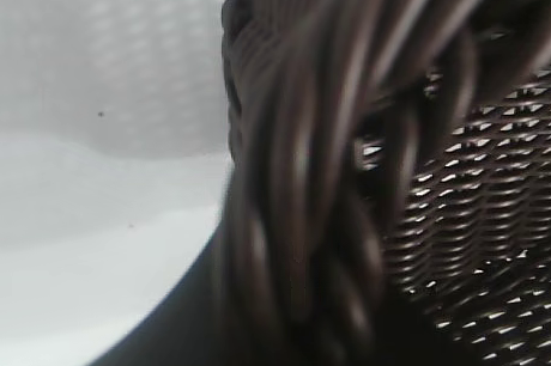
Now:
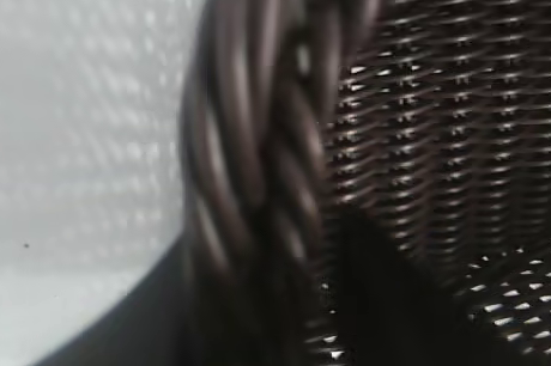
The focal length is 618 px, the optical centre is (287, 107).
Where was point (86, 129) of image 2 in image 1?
[146, 7]
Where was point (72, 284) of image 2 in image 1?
[128, 140]
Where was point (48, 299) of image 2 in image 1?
[109, 152]
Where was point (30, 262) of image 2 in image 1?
[97, 117]
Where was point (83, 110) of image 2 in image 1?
out of view
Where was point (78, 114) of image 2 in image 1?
out of view
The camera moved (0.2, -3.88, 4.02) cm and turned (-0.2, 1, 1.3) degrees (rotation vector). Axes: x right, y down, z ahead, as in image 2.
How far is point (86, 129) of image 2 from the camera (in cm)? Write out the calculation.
Match in image 1: (146, 7)
Lens distortion: small
Corrected for the turn = (146, 7) rotated by (0.2, -1, -1.3) degrees = (132, 8)
Parallax in y = 8 - 129 = -121 px
Pixels from centre = 8 - 107 = -99 px
Depth = (focal length * move down - pixels from centre * move ahead) / parallax = (618 * (-3.88) - (-99) * 4.02) / (-121) = (-2397.84 - (-397.98)) / (-121) = -1999.86 / (-121) = 16.5 cm
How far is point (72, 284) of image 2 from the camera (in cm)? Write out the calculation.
Match in image 1: (128, 140)
Lens distortion: small
Corrected for the turn = (128, 140) rotated by (0.2, -1, -1.3) degrees = (117, 142)
Parallax in y = 142 - 284 = -142 px
Pixels from centre = 142 - 107 = 35 px
Depth = (focal length * move down - pixels from centre * move ahead) / parallax = (618 * (-3.88) - 35 * 4.02) / (-142) = (-2397.84 - 140.7) / (-142) = -2538.54 / (-142) = 17.9 cm
